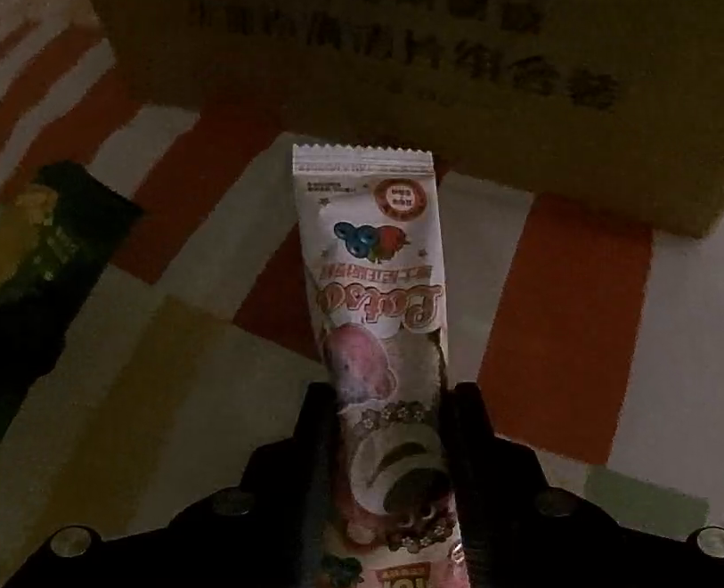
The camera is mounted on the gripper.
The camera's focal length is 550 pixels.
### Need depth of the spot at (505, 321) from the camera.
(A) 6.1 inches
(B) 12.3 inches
A

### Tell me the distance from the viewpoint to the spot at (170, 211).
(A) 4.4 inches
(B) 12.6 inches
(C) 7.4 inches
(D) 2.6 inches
C

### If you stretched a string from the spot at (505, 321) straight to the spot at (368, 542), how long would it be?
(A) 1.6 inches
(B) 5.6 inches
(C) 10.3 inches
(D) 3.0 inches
D

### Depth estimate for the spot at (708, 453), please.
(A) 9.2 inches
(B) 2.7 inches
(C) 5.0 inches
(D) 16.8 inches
C

